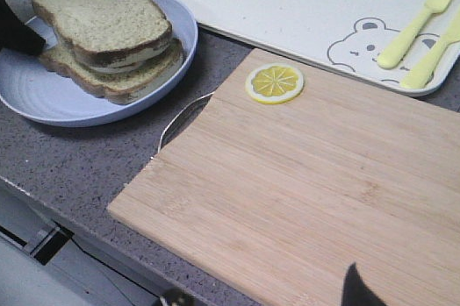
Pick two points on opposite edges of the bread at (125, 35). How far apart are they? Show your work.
Actual size ≈ 11.1 cm
Endpoints: (57, 35), (171, 35)
Size in the image = 171 - 57 = 114 px
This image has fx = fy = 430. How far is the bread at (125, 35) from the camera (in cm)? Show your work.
Depth = focal length * actual size / size in the image = 430 * 11.1 / 114 = 41.9 cm
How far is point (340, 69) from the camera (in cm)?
44.7
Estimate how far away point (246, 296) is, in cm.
32.6
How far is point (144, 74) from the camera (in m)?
0.44
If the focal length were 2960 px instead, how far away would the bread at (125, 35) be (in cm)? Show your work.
Depth = focal length * actual size / size in the image = 2960 * 11.1 / 114 = 288.2 cm
